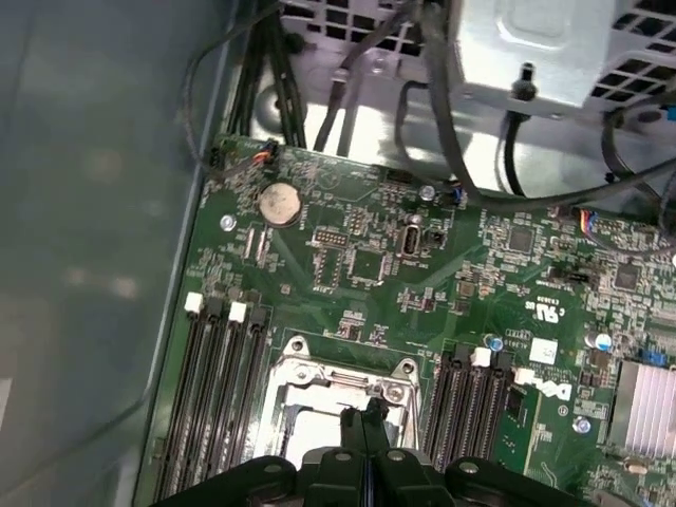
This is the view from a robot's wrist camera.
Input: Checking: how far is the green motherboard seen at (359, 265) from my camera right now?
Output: Approximately 0.212 metres.
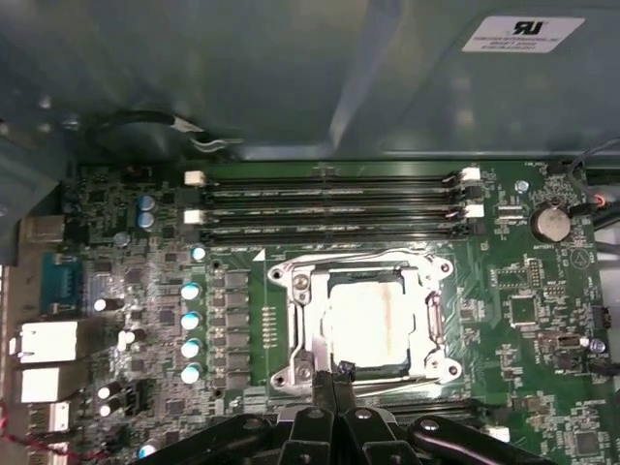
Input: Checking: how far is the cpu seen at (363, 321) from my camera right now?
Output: Approximately 0.203 metres.
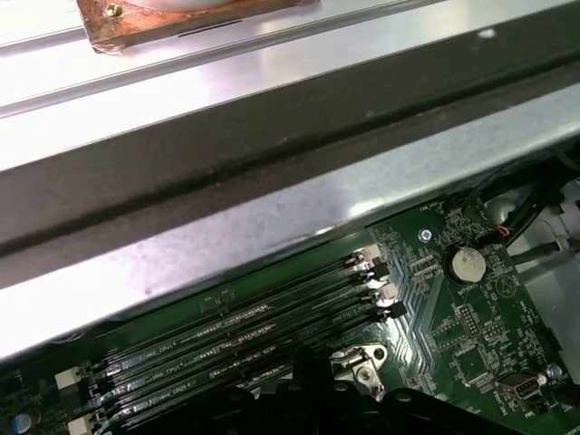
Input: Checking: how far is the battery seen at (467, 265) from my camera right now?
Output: Approximately 0.198 metres.
